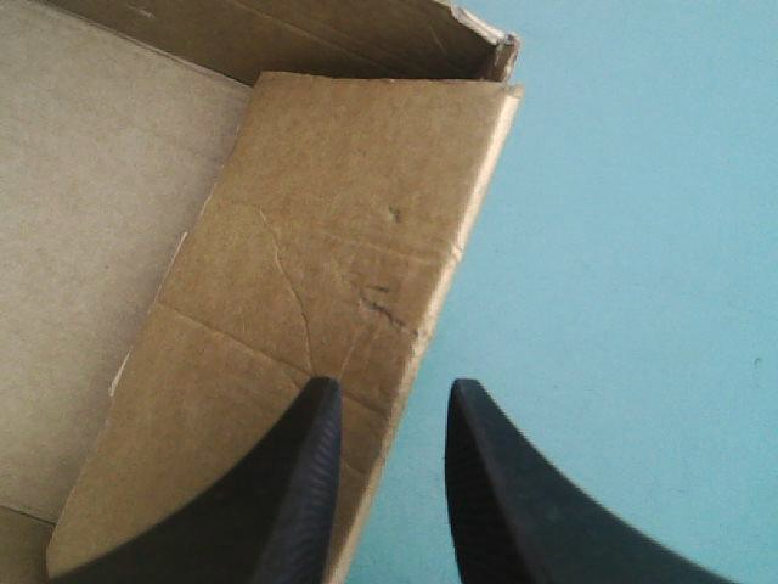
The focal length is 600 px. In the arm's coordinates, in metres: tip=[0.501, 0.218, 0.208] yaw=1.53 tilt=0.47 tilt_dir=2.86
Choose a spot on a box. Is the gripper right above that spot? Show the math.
Box: pixel (304, 303)
Spot straight below the gripper: (393, 420)
Gap right in the picture ≈ -0.019 m
Gap up in the picture ≈ 0.024 m
Picture right, in the arm's axes = (cos(yaw), sin(yaw)) = (cos(1.53), sin(1.53)) = (0.041, 0.999)
Picture up, in the arm's axes = (-sin(yaw), cos(yaw)) = (-0.999, 0.041)
Move = gap right * picture right + gap up * picture up = -0.019 * (0.041, 0.999) + 0.024 * (-0.999, 0.041) = (-0.025, -0.018) m
New position = tip + move = (0.501, 0.218) + (-0.025, -0.018) = (0.476, 0.200) m
Distance to move = sqrt((-0.025)^2 + (-0.018)^2) = 0.031 m
Lined up (within 0.02 m)? 0.031 >= 0.02, so no
